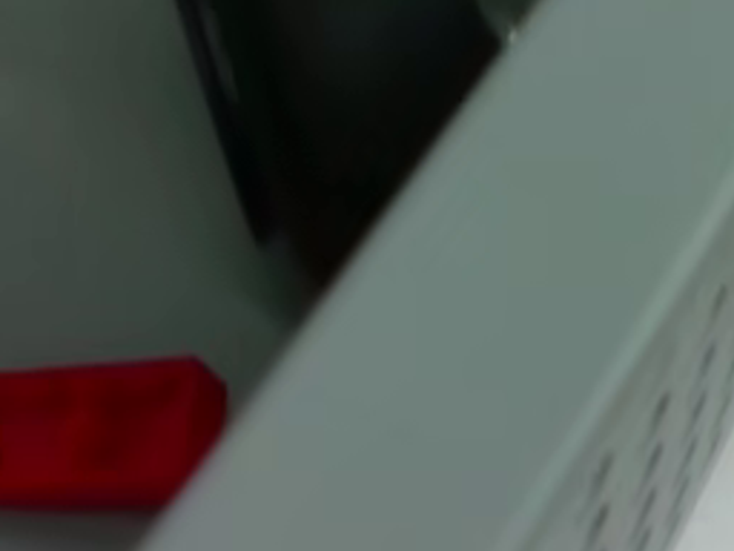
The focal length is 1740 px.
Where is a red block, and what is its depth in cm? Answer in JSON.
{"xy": [7, 423], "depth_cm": 21.0}
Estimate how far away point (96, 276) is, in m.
0.23
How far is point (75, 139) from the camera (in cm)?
24.0
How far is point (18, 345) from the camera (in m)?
0.23
